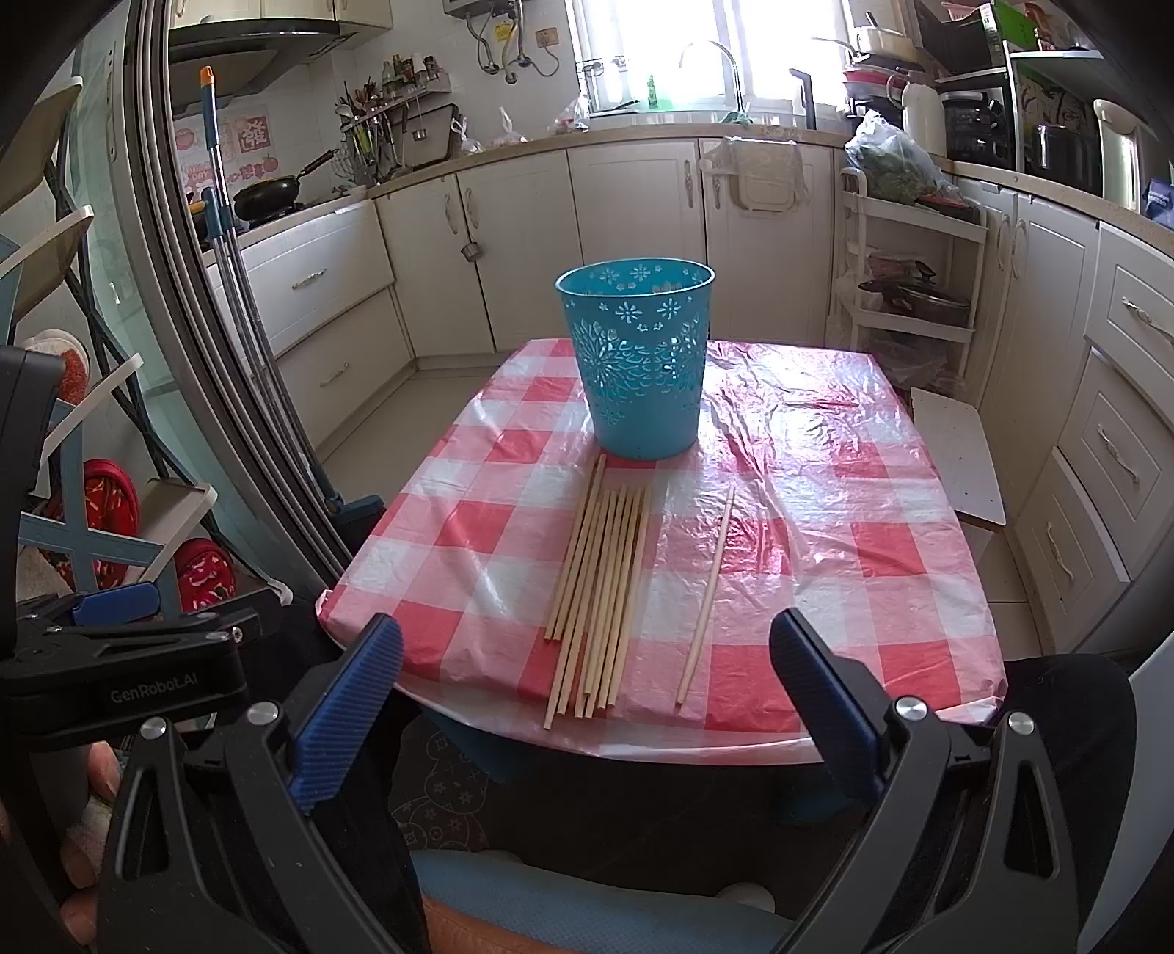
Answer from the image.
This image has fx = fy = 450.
[request] For a 180 mm opening, is the teal perforated basket @ <637, 316> narrow enough?
[reply] Yes
[request] Q: distance between the wooden chopstick @ <706, 604> and the teal perforated basket @ <637, 316> (millimetres)?
[reply] The real-world distance between the wooden chopstick @ <706, 604> and the teal perforated basket @ <637, 316> is approximately 205 mm.
[request] depth from camera for the wooden chopstick @ <706, 604>
In millimetres, please.
[reply] From the lens, the wooden chopstick @ <706, 604> is about 278 mm away.
